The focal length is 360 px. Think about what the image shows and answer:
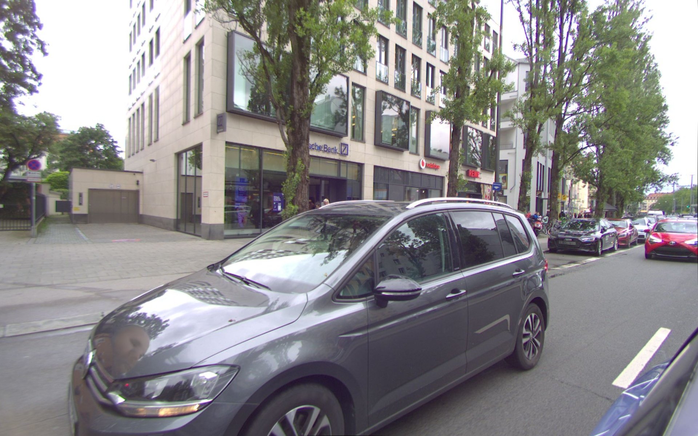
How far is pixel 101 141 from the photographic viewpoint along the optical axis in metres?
72.2

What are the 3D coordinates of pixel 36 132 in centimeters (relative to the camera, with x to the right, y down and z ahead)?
(-2039, -518, 2387)

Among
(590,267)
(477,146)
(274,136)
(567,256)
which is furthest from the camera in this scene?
(477,146)

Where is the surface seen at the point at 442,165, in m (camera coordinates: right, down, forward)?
(7.51, -3.58, 27.49)

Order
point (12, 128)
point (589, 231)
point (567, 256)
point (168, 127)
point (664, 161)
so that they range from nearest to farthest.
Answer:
point (567, 256), point (589, 231), point (168, 127), point (12, 128), point (664, 161)

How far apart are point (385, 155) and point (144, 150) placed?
1650 centimetres

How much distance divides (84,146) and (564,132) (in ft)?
266

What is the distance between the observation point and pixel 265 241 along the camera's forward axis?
339 centimetres

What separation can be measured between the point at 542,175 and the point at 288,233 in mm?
51594

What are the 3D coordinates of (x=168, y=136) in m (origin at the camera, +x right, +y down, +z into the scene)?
(-9.49, -4.03, 19.52)

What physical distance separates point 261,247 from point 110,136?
87.7 m

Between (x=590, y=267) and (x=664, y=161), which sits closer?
(x=590, y=267)

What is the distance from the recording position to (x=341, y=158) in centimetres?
1966

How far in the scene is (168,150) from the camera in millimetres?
19497

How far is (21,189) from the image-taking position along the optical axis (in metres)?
26.2

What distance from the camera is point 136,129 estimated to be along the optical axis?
2746 cm

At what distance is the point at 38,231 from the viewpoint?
602 inches

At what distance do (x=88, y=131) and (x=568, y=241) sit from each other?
84035 mm

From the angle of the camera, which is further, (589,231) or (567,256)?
(589,231)

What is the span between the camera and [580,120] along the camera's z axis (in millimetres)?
25492

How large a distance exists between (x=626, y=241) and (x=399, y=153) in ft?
41.8

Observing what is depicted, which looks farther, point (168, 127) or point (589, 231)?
point (168, 127)

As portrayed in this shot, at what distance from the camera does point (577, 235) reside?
1405 centimetres
